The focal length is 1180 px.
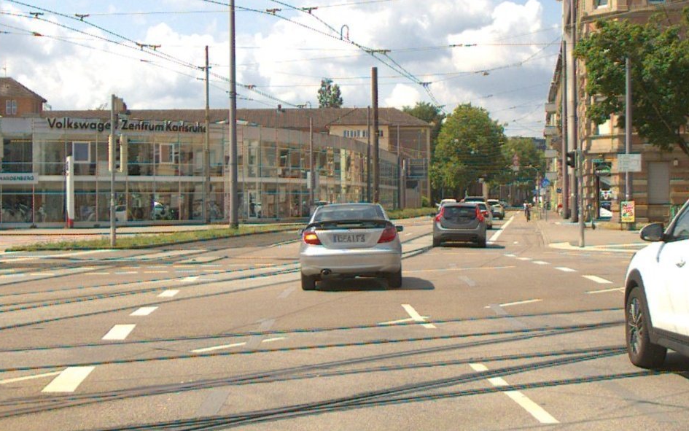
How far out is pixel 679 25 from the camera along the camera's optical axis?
223 feet

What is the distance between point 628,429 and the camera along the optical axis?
7601 millimetres

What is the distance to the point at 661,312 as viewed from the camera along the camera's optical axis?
1032 centimetres

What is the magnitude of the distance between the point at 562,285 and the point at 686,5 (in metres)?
40.2

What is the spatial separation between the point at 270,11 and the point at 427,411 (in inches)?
741

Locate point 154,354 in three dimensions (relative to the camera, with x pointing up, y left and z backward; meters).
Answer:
(-1.30, 1.87, -11.54)

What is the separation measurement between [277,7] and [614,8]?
4593cm

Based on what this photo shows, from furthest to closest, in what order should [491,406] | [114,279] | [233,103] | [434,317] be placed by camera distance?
[233,103], [114,279], [434,317], [491,406]

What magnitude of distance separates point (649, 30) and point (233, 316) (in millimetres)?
53695

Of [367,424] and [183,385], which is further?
[183,385]

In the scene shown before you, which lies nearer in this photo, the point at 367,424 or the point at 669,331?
the point at 367,424

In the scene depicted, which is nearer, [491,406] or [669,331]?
[491,406]

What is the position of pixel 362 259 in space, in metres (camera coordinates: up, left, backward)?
(-0.67, -0.29, -18.75)

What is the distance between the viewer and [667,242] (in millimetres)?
10228

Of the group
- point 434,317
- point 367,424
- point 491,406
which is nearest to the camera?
point 367,424

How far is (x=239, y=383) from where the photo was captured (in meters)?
9.44

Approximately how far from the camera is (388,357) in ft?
36.3

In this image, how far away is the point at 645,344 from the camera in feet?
34.8

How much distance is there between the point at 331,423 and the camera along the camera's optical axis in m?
7.83

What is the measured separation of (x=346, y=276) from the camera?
1942 centimetres

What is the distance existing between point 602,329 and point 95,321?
6.00 m

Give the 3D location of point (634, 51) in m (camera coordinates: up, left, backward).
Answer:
(8.19, -15.14, -62.23)

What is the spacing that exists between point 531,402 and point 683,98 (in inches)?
2058
